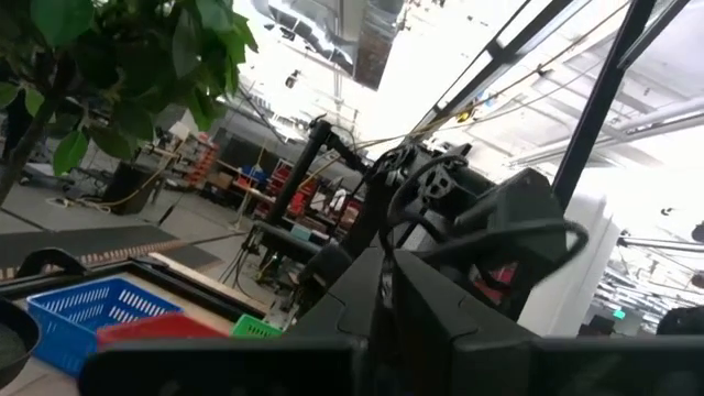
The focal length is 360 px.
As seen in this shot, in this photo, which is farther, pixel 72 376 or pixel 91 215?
pixel 91 215

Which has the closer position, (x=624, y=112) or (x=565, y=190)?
(x=565, y=190)

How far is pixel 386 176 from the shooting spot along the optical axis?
1.881 feet

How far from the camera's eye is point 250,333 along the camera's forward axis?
596 mm

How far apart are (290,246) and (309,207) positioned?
338.2cm

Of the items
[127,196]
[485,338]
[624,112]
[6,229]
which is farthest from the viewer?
[127,196]

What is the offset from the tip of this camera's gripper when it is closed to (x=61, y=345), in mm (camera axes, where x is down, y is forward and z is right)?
(138, 274, -330)

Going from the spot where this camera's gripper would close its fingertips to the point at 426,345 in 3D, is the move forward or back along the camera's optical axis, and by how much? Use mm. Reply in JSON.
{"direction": "back", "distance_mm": 38}

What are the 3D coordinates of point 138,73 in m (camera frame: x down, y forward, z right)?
(-0.083, 0.228, -0.140)

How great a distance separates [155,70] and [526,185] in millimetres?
264

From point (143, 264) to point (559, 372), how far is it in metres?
0.83

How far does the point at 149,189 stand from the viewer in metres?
4.52

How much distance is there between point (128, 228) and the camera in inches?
144.39

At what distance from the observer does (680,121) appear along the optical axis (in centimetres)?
289.2

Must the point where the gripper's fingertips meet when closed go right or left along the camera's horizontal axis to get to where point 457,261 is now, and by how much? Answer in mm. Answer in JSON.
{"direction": "right", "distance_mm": 72}

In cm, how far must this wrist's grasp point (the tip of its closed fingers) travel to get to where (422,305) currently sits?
3.8

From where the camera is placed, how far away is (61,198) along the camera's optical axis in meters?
3.73

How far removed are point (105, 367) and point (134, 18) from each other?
9.58 inches

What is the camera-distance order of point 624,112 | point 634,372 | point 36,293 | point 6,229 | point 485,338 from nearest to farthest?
point 634,372 < point 485,338 < point 36,293 < point 6,229 < point 624,112

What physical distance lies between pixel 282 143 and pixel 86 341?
4740 mm

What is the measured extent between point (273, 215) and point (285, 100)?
4.05 metres

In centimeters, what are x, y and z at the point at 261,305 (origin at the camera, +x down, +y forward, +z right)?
(22.7, 77.9, -20.6)

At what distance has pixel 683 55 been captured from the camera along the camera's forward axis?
251.3 centimetres

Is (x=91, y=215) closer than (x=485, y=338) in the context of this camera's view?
No

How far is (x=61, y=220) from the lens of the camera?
312.8 centimetres

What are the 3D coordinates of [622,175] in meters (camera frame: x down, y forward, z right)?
(-0.267, 3.598, 2.722)

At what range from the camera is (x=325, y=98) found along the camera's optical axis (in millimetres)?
4887
